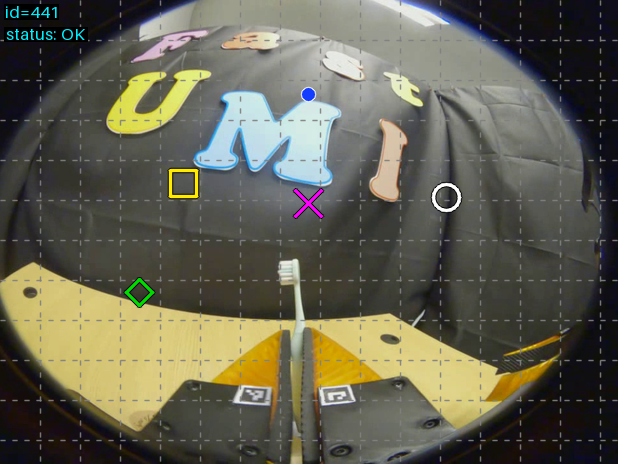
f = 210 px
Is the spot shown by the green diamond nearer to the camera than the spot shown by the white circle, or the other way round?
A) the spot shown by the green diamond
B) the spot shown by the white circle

A

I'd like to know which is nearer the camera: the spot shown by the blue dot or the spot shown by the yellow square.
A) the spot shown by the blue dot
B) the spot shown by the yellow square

B

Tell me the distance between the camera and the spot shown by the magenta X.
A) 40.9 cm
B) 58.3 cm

B

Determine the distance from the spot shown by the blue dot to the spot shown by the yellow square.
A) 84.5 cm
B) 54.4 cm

B

